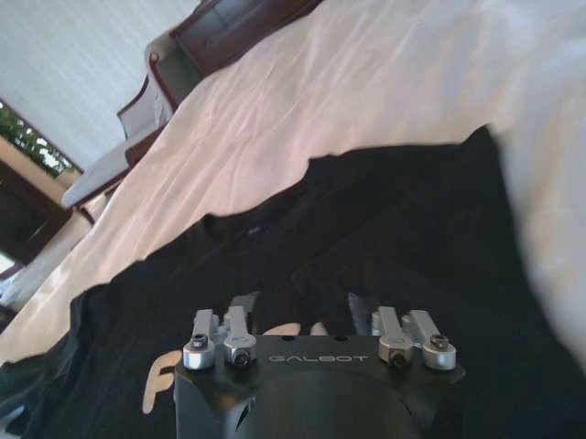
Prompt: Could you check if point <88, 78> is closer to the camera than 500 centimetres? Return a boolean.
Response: True

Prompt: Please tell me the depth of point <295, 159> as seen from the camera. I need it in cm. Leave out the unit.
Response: 46.5

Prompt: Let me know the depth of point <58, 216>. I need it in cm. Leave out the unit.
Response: 441.8

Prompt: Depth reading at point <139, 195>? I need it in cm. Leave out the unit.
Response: 77.8

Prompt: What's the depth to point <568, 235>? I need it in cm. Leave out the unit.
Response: 21.0

